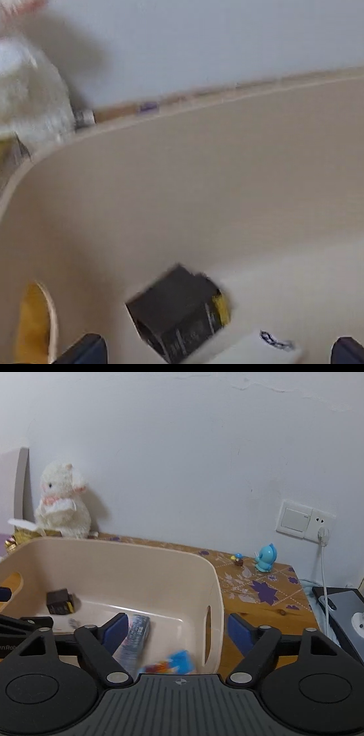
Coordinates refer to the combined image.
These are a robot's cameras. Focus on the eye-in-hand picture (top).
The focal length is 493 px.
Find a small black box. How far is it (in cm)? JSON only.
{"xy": [177, 314], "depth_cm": 25.4}
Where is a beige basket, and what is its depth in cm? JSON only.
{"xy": [286, 113], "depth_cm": 24.6}
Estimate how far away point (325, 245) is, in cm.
30.2
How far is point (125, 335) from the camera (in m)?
0.276
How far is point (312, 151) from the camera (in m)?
0.262
